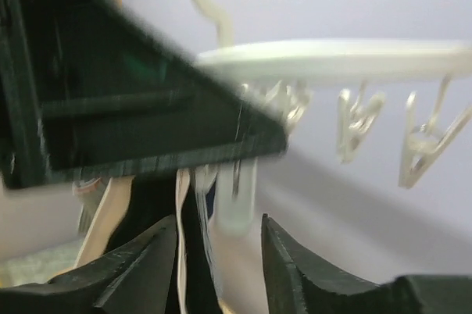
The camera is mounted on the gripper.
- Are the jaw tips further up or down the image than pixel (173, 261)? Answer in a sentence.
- In the image, the jaw tips appear further up.
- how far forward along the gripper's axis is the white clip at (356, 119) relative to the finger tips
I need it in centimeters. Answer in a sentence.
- To be level with the white clip at (356, 119), the gripper must still advance 9.1 cm.
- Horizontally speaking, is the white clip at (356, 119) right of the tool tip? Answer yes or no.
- yes
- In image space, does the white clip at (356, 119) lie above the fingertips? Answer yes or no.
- Yes.
